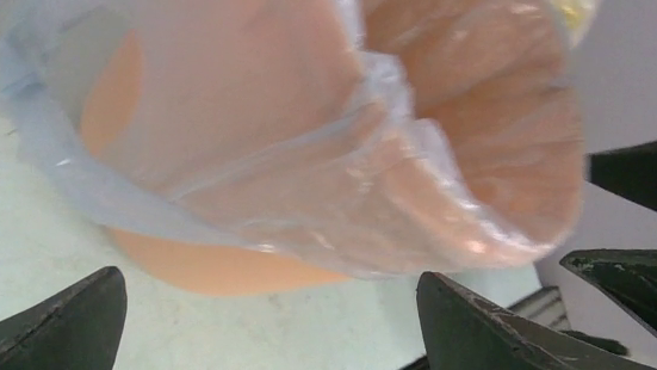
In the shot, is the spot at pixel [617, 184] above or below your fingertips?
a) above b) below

a

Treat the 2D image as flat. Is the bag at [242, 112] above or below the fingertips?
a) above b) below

a

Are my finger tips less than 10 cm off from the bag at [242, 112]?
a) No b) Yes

b

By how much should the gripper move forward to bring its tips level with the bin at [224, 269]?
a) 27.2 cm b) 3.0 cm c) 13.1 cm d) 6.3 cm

c

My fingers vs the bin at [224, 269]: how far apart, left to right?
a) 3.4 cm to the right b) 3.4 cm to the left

b

